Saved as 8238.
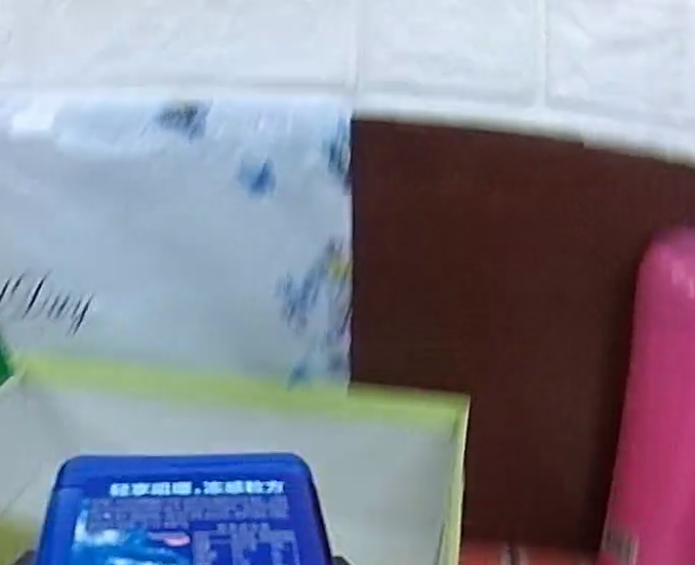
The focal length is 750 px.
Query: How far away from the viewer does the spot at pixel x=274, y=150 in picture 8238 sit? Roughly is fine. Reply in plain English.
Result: Depth: 41 cm.
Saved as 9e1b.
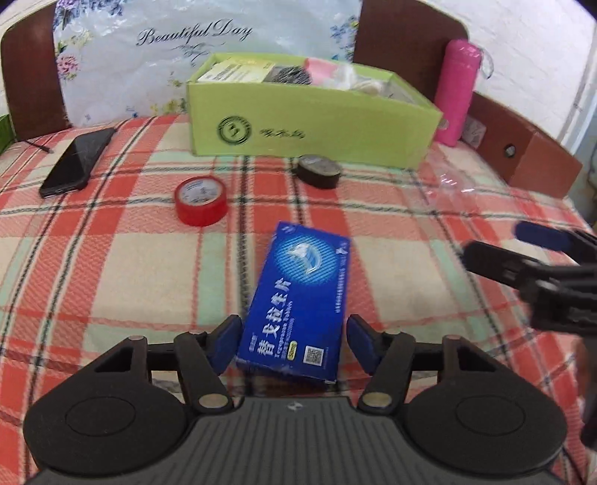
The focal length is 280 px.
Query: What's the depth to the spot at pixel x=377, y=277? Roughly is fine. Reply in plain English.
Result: Close to 21 cm.
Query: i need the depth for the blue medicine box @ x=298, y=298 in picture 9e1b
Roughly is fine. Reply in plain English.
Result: It's roughly 15 cm from the lens.
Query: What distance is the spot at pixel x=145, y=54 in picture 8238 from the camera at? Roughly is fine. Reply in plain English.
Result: I'd say 43 cm.
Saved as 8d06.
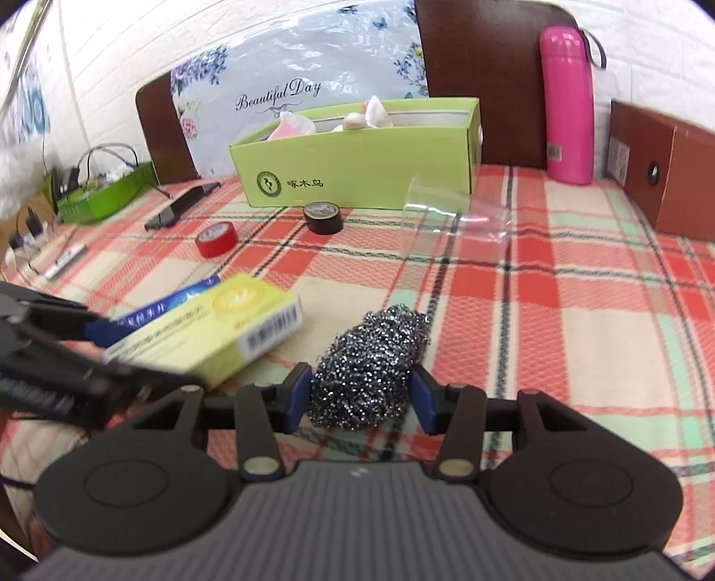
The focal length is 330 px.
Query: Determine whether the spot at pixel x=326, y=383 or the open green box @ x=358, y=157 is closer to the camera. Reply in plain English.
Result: The spot at pixel x=326, y=383 is the nearer one.
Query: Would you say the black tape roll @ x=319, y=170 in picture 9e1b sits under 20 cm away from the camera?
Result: No.
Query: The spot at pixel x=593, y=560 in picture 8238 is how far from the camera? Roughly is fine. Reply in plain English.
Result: Somewhere near 43 cm.
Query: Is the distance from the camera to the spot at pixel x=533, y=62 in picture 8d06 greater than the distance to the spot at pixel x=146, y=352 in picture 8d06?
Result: Yes.
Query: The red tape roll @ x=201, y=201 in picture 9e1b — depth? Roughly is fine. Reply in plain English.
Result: That's 21 cm.
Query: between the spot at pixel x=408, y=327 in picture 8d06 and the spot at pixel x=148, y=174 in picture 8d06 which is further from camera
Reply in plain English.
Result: That's the spot at pixel x=148, y=174 in picture 8d06.
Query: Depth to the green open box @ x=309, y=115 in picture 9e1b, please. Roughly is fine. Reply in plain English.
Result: Its depth is about 26 cm.
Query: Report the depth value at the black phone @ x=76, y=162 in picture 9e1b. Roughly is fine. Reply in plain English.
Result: Somewhere near 25 cm.
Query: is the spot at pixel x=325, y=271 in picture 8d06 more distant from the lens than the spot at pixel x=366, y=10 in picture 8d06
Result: No.
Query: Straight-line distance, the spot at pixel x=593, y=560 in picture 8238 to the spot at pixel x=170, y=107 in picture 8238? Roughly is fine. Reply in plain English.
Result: My estimate is 36 cm.
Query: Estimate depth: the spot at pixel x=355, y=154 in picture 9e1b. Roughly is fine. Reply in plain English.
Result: It's 30 cm away.
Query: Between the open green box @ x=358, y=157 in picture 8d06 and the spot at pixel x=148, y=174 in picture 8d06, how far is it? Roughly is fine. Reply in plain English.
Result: The distance is about 64 cm.
